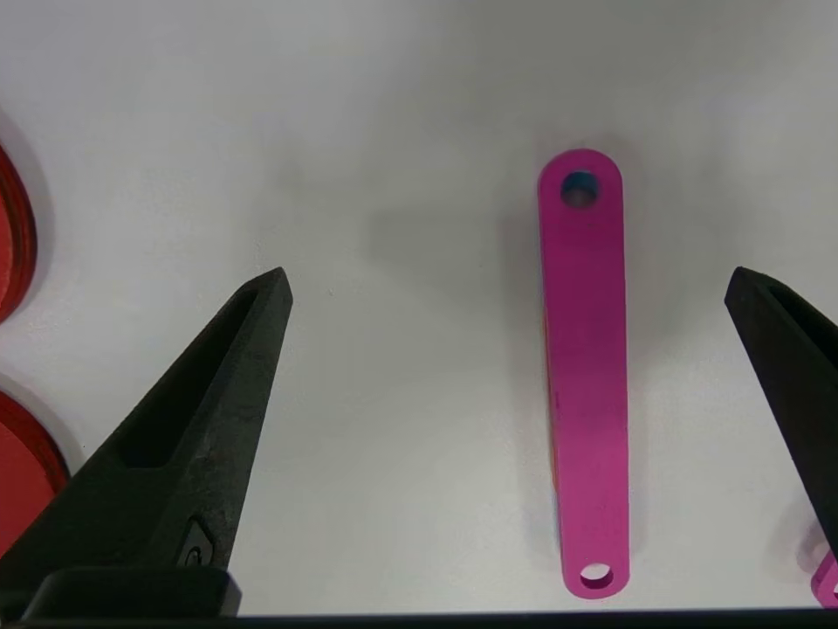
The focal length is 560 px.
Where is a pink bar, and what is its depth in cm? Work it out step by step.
Position in the image: (582, 230)
Opposite edges: (548, 375), (626, 372)
Span in the image = √((626 − 548)² + (375 − 372)²) = 78 px
True span ≈ 2.0 cm
Distance = focal length × true span / span in the image = 560 × 2.0 / 78 = 14.4 cm
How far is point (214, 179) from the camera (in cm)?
14.0
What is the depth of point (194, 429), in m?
0.08
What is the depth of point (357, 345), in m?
0.15
